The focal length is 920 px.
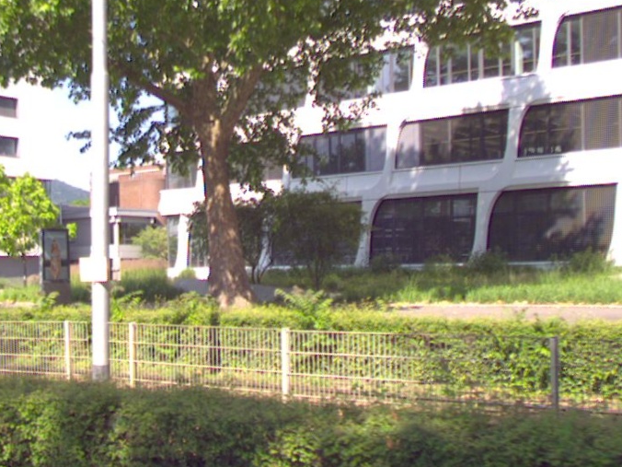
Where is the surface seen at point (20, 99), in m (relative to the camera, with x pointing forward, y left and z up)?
(76.07, 24.75, 11.13)

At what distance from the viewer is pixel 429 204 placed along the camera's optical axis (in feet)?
146

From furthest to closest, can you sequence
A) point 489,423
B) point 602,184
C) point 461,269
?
point 461,269
point 602,184
point 489,423

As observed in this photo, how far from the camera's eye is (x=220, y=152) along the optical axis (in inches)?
1084

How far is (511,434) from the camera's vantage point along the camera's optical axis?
339 inches

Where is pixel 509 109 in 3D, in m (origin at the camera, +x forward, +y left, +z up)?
(42.23, -8.42, 5.20)

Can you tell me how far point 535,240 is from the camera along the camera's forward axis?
4169 centimetres

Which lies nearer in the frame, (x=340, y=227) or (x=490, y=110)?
(x=340, y=227)

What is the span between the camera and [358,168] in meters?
46.5

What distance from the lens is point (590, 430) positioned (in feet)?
29.6

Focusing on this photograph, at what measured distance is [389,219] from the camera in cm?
4633

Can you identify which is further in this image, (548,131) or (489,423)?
(548,131)

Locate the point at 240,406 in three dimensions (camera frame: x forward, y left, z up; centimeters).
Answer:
(1025, 80, -188)

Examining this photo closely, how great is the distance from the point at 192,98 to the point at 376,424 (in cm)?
1958

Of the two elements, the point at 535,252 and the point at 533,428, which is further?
the point at 535,252

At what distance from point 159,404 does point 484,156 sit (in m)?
33.9

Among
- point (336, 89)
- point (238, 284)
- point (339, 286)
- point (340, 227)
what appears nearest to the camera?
point (238, 284)

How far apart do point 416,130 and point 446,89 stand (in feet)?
7.31

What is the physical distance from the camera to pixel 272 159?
95.5 feet

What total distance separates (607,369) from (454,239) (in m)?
33.4

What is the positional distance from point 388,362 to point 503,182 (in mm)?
31527

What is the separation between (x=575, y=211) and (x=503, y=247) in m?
3.25

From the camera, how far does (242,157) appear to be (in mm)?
27817
